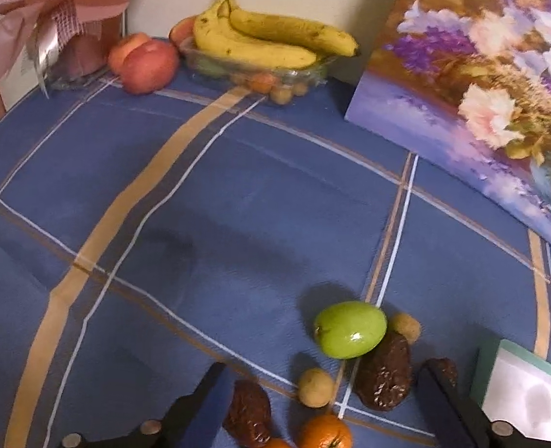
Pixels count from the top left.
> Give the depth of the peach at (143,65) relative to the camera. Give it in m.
0.31 m.
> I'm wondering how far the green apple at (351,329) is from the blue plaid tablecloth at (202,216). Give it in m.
0.15 m.
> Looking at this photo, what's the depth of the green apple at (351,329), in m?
0.18 m.
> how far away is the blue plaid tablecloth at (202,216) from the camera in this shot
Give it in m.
0.25 m.
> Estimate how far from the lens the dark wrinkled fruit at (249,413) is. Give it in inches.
6 in.
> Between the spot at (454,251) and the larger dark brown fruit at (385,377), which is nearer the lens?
The larger dark brown fruit at (385,377).
